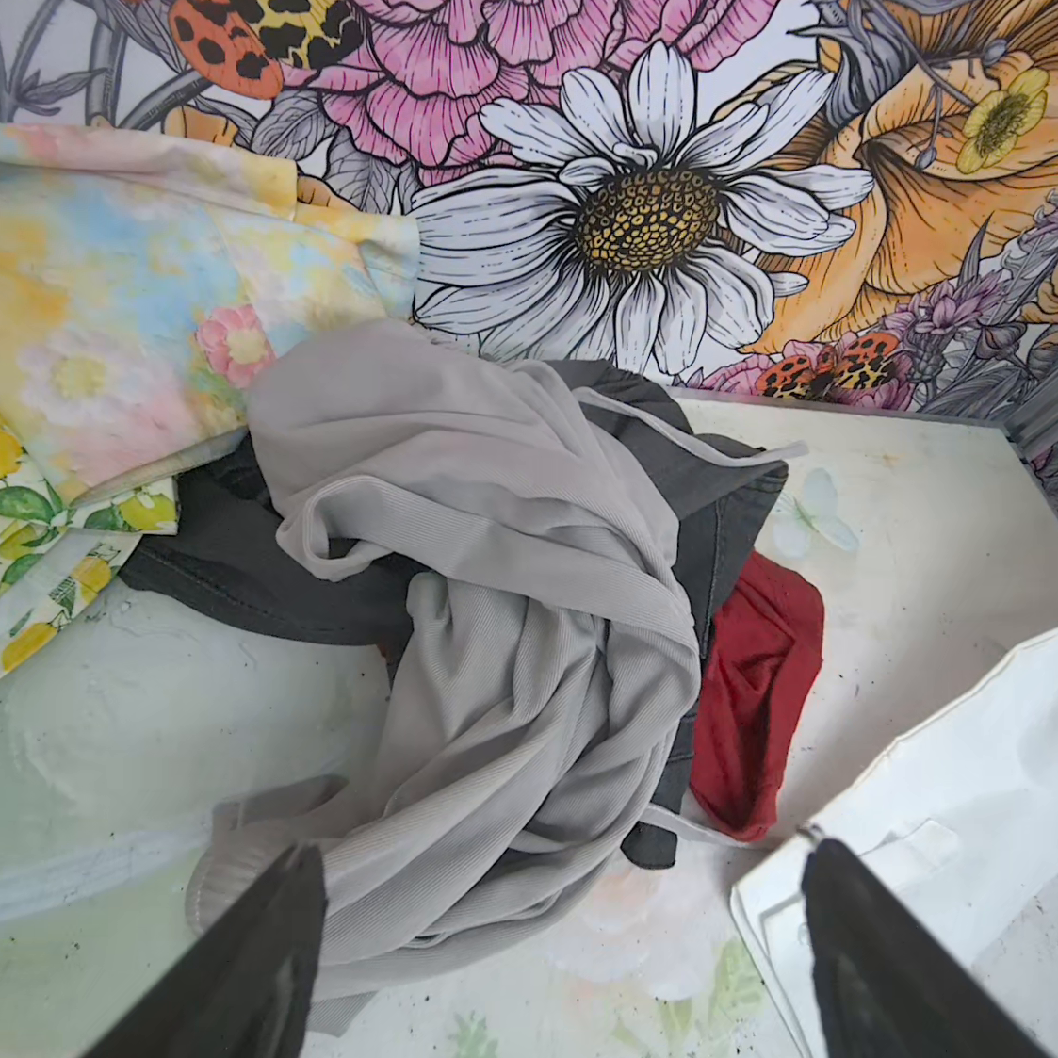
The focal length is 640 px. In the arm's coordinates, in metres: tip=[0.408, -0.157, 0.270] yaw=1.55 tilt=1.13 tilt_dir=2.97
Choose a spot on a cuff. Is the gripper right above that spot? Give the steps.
Cuff: pixel (916, 855)
Where the gripper would land: (400, 977)
Gap right in the picture ~ 0.291 m
Gap up in the picture ~ 0.057 m
Picture right, in the arm's axes = (cos(yaw), sin(yaw)) = (cos(1.55), sin(1.55)) = (0.021, 1.000)
Picture up, in the arm's axes = (-sin(yaw), cos(yaw)) = (-1.000, 0.021)
Move = gap right * picture right + gap up * picture up = 0.291 * (0.021, 1.000) + 0.057 * (-1.000, 0.021) = (-0.051, 0.292) m
Target = tip + move = (0.408, -0.157) + (-0.051, 0.292) = (0.357, 0.135) m
Length of the move = sqrt((-0.051)**2 + 0.292**2) = 0.296 m
Lined up (within 0.02 m)? 0.296 >= 0.02, so no
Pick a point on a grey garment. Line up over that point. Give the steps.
Grey garment: pixel (518, 604)
Where the gripper would land: (400, 977)
Gap right in the picture ~ 0.021 m
Gap up in the picture ~ 0.115 m
Picture right, in the arm's axes = (cos(yaw), sin(yaw)) = (cos(1.55), sin(1.55)) = (0.021, 1.000)
Picture up, in the arm's axes = (-sin(yaw), cos(yaw)) = (-1.000, 0.021)
Move = gap right * picture right + gap up * picture up = 0.021 * (0.021, 1.000) + 0.115 * (-1.000, 0.021) = (-0.115, 0.023) m
Target = tip + move = (0.408, -0.157) + (-0.115, 0.023) = (0.293, -0.134) m
Length of the move = sqrt((-0.115)**2 + 0.023**2) = 0.117 m
Lined up before moving (within 0.02 m)? 0.117 >= 0.02, so no
